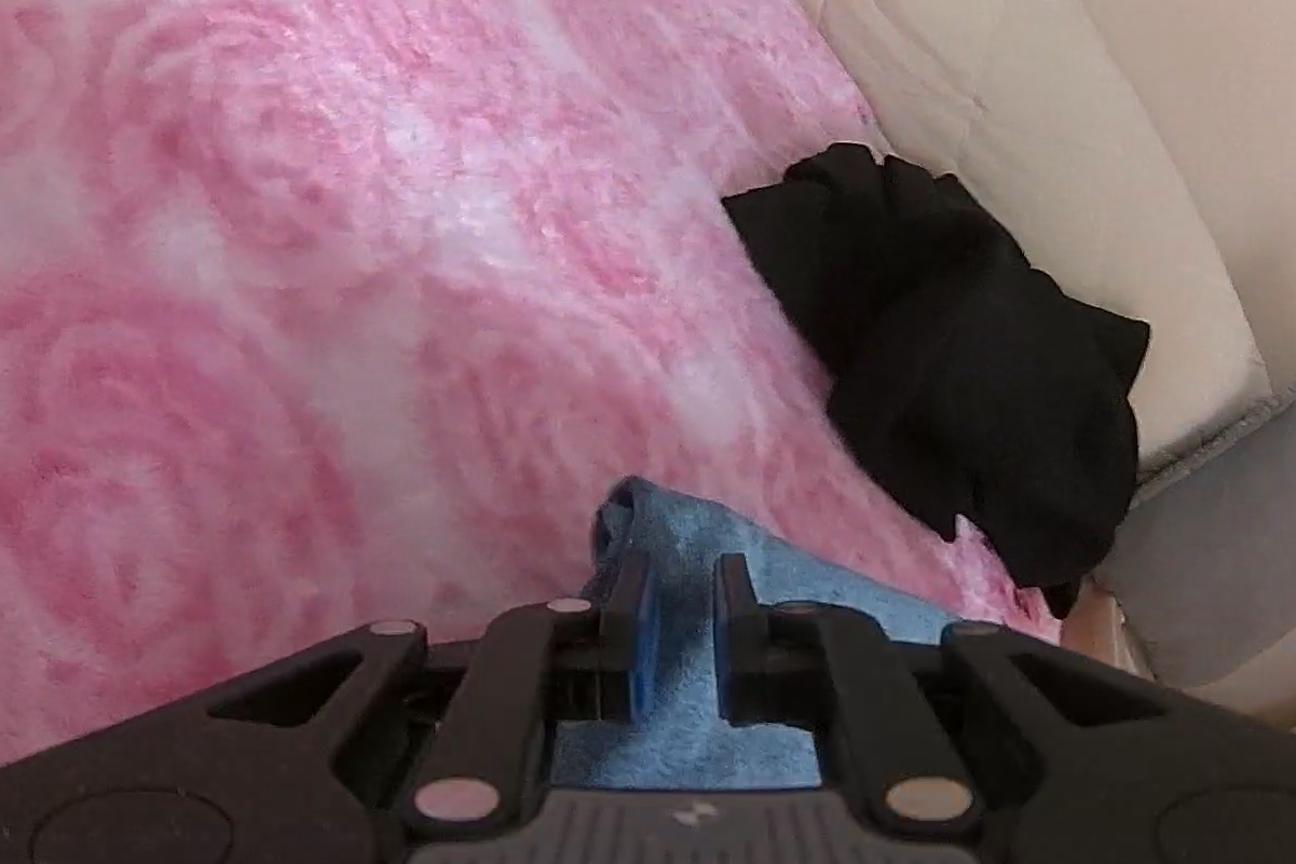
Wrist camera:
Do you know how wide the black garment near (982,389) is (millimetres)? Around 135 mm
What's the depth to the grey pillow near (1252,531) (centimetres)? Around 66.7 cm
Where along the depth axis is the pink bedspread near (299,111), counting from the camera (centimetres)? Around 21.3 cm
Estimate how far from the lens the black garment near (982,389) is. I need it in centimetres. Around 40.5 cm
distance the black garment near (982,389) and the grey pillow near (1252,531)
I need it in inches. Around 20.2 in
